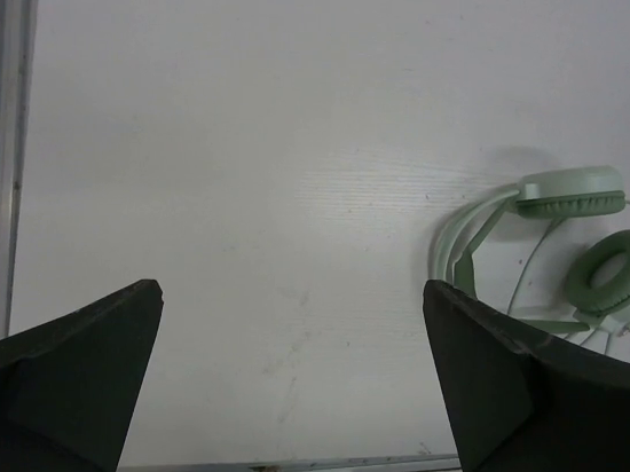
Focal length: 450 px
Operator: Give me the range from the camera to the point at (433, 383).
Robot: 0.475 m
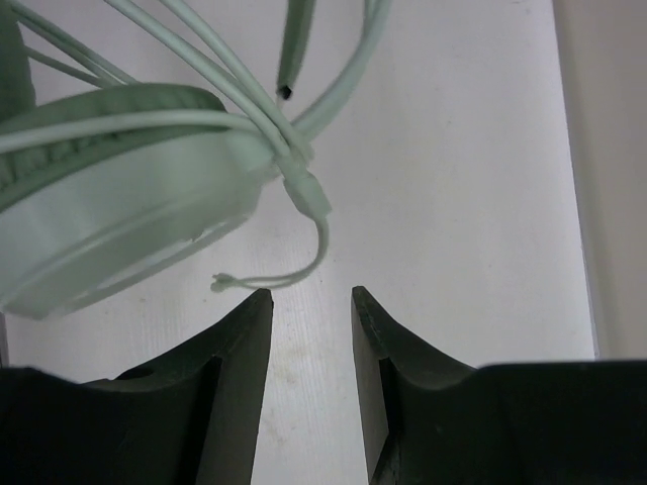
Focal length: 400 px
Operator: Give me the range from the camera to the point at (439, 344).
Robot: 0.491 m
